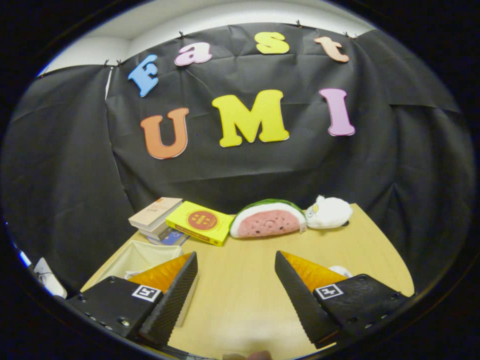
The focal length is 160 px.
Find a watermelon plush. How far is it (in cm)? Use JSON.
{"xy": [271, 216], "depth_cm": 56.0}
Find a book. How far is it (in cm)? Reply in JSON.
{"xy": [147, 220], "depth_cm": 60.8}
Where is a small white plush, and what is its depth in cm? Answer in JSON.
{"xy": [329, 213], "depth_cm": 52.6}
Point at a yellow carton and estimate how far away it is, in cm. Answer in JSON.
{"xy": [193, 219], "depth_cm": 63.1}
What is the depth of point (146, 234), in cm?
60.3
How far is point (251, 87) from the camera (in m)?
0.679
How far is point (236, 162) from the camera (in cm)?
81.4
